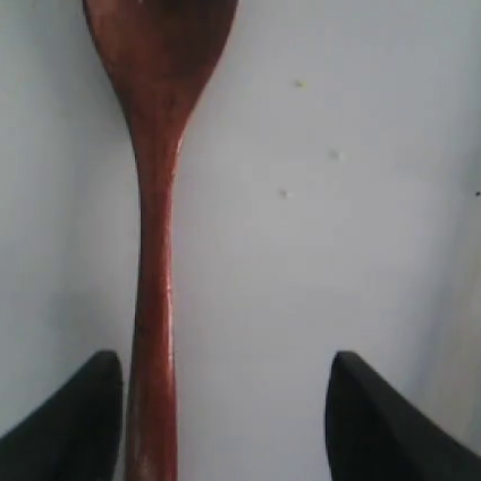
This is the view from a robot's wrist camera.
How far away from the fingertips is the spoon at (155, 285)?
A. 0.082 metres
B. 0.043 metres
B.
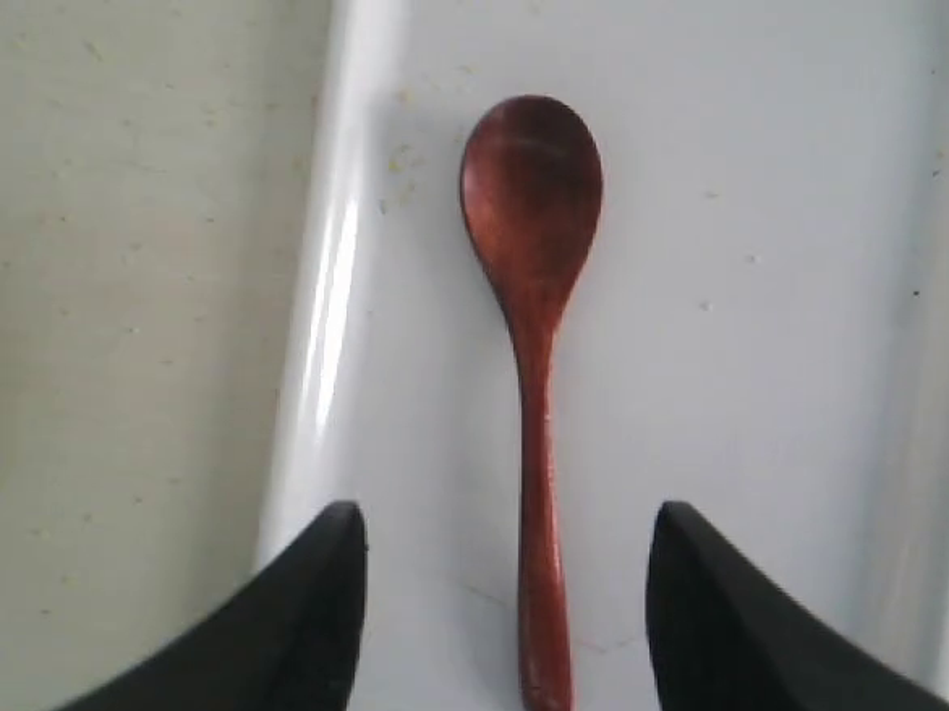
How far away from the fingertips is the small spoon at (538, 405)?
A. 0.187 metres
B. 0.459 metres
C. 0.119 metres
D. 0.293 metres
C.
